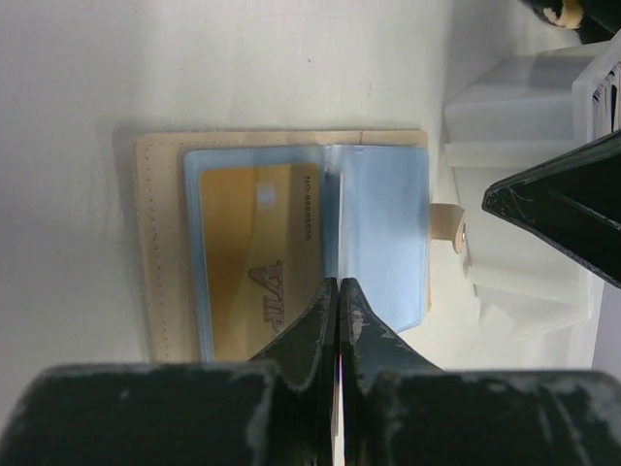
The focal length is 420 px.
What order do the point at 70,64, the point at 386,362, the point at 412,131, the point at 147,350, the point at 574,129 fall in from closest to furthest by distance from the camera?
the point at 386,362, the point at 70,64, the point at 147,350, the point at 574,129, the point at 412,131

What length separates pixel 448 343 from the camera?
0.278 meters

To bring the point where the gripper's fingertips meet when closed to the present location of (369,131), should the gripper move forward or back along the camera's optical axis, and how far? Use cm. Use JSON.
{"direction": "forward", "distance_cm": 4.7}

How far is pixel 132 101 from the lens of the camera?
12.6 cm

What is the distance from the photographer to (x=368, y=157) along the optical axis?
0.194 metres

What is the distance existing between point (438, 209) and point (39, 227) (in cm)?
17.9

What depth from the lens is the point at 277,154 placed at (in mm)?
159

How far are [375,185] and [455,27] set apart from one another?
120 mm

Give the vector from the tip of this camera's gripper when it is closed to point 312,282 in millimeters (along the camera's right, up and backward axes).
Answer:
(-9, -1, -27)

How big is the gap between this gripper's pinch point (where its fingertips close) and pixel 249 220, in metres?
0.040

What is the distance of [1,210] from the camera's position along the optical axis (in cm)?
10.8

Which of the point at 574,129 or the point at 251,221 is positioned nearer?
the point at 251,221

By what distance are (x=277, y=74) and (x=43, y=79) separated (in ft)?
0.248

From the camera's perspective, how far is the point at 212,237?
0.147 m

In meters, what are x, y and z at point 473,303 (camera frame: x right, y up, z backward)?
(0.119, -0.052, -0.298)

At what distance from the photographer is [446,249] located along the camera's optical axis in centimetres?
26.1

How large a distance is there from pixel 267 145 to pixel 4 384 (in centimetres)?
10.5

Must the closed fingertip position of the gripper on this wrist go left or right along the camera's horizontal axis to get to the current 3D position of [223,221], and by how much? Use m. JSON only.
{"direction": "left", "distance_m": 0.040}

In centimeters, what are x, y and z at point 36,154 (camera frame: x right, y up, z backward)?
(-6.9, 2.0, -11.2)

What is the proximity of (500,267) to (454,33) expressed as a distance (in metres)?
0.146

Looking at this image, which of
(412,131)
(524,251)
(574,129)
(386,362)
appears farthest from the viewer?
(524,251)

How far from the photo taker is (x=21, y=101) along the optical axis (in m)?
0.109

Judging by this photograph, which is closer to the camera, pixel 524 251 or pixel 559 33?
pixel 524 251

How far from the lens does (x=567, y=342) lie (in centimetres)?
50.6

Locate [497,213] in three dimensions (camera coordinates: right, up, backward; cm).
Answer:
(9.5, 1.0, -20.6)

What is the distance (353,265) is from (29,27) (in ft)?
0.448

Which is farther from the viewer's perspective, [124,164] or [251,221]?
[251,221]
